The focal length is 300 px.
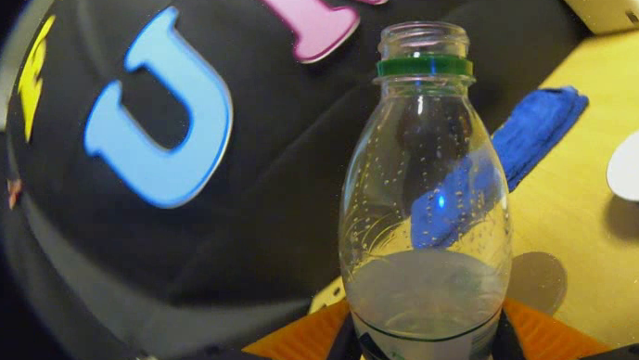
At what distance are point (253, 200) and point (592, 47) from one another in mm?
735

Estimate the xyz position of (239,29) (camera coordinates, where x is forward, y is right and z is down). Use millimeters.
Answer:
(429, -155, -267)

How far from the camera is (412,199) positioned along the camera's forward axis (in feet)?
0.27

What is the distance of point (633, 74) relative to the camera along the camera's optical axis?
21.0 centimetres

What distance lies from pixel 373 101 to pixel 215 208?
363mm

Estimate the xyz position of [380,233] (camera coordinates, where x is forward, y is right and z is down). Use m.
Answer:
(0.087, 0.017, 0.018)

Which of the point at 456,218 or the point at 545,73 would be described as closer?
the point at 456,218

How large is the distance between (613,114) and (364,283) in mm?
380

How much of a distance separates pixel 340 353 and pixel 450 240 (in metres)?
0.06

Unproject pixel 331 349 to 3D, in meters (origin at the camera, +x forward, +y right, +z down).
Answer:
(0.095, -0.002, 0.070)

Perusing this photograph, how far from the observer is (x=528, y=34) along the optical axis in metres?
0.39

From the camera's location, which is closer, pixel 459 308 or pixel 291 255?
pixel 459 308

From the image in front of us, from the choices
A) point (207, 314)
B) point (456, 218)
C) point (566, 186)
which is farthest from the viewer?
point (207, 314)

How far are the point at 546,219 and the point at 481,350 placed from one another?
22.9 centimetres

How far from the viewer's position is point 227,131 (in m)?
0.49

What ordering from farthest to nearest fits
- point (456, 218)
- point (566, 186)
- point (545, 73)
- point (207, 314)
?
point (207, 314) > point (545, 73) > point (566, 186) > point (456, 218)

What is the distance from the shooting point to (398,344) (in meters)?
0.09

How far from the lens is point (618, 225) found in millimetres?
150

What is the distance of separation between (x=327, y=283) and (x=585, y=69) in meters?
0.71

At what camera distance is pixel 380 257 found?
0.09 meters

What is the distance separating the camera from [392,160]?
85 millimetres

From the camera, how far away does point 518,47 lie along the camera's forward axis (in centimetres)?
40.6

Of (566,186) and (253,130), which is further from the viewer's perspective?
(253,130)
